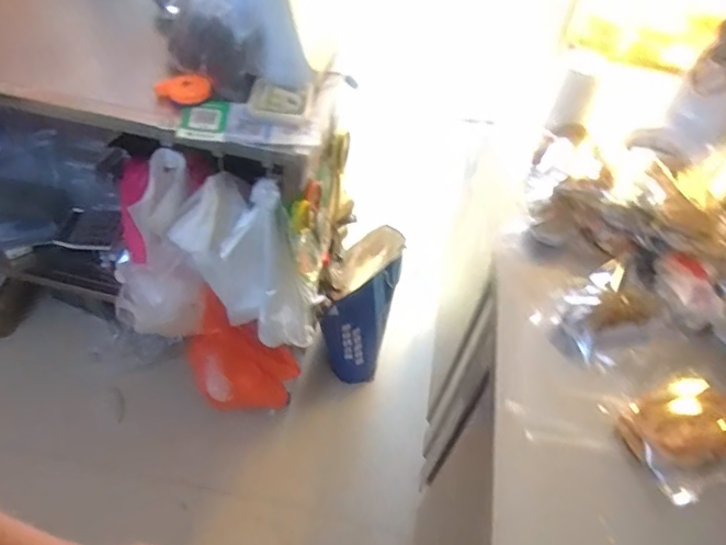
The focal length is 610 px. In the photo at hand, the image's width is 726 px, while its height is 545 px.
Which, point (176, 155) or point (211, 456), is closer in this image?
point (176, 155)

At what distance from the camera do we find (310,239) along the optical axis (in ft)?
4.09

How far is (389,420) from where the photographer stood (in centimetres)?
159.8

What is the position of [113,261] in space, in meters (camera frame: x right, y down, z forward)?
(-0.646, -0.028, 1.514)

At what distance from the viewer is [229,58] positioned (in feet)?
3.44

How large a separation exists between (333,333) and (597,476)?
2.917 feet

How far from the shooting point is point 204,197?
1107 mm

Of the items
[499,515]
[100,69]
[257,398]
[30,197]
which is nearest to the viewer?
[499,515]

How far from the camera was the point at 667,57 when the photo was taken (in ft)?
4.99

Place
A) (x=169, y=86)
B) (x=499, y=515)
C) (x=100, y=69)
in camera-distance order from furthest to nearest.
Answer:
(x=100, y=69) → (x=169, y=86) → (x=499, y=515)

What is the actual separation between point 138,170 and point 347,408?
0.85m

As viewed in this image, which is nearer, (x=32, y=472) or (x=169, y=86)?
(x=169, y=86)

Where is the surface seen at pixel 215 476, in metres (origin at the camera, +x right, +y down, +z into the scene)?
(-0.394, 0.542, 1.555)

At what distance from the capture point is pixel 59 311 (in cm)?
168.8

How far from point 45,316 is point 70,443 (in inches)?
15.09

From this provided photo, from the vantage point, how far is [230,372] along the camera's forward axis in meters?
1.35

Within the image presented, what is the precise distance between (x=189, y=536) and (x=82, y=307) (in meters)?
0.71

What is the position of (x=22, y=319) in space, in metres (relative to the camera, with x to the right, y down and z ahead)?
(-1.008, 0.139, 1.697)

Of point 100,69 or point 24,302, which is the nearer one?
point 100,69

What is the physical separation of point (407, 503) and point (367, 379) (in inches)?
14.81

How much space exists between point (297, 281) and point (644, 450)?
2.176ft

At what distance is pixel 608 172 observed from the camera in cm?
101.7

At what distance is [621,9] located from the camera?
147.6 cm
